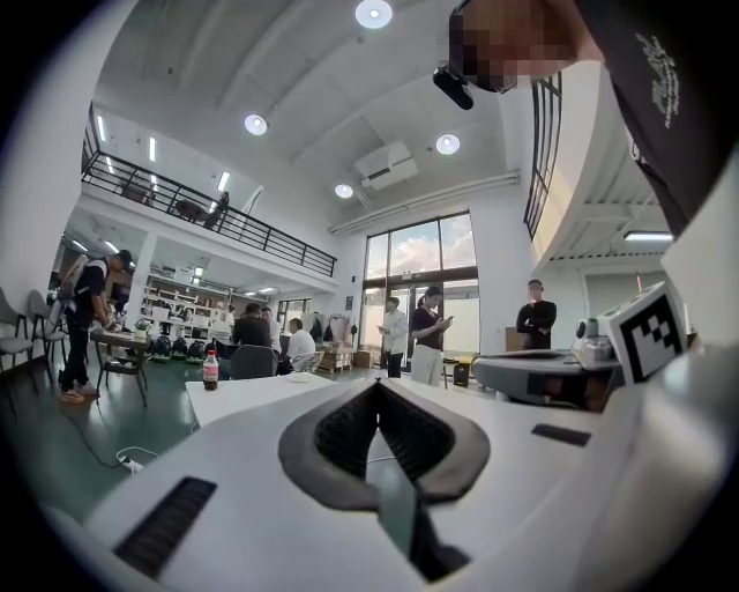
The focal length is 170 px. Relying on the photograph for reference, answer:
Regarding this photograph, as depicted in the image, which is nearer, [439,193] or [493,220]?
[493,220]

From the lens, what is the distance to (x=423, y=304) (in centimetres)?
187.5

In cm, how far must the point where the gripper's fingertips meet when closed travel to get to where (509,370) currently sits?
10.2

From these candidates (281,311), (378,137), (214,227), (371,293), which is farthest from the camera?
(281,311)

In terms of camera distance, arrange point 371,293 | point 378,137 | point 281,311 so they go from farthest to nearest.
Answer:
1. point 281,311
2. point 371,293
3. point 378,137

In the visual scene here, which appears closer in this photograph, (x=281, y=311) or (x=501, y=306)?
(x=501, y=306)

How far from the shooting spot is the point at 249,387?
2.054 ft

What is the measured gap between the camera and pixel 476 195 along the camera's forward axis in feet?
12.974

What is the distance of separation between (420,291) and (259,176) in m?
5.570

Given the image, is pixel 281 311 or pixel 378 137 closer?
pixel 378 137

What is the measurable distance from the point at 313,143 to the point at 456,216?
445.7 centimetres

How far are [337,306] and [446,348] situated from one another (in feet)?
11.601

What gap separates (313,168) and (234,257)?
3.462 metres

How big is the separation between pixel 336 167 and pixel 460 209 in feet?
12.611

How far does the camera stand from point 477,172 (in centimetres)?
374.8

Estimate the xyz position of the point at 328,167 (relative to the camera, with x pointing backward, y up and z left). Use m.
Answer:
(-4.469, 3.846, 1.298)

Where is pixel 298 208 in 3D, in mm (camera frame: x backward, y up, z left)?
(-5106, 2820, 2390)

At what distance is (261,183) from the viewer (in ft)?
12.842

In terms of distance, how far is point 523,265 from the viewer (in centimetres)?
306.5

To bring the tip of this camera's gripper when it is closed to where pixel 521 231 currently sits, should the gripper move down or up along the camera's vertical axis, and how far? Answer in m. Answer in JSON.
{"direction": "up", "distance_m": 1.515}

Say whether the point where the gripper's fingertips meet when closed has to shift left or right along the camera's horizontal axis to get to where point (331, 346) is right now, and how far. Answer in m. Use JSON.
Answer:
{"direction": "left", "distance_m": 1.008}

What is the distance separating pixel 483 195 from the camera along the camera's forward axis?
3.842 meters

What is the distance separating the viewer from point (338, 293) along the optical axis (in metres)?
5.822

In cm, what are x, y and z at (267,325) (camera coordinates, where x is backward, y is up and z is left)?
(-170.2, -32.9, 112.6)

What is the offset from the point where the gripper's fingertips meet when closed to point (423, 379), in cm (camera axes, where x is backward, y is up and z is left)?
(-144.2, -76.8, -48.9)

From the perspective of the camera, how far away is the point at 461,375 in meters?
3.243

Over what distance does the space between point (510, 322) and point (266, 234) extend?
633.6cm
